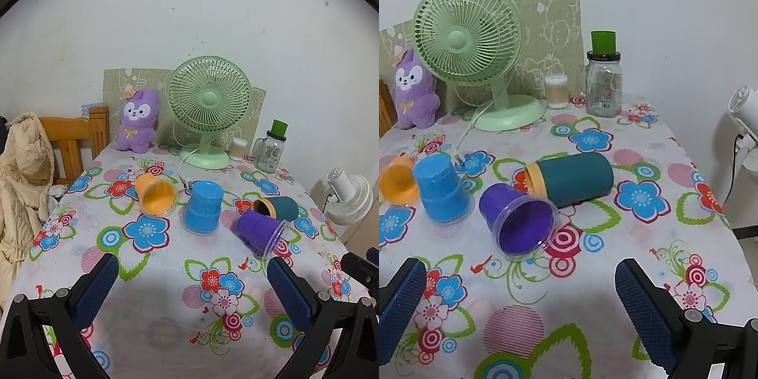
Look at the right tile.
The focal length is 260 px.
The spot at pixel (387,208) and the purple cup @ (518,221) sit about 23.5 cm from each other.
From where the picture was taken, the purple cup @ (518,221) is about 31.4 cm away.
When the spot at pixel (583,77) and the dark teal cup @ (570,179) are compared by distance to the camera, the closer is the dark teal cup @ (570,179).
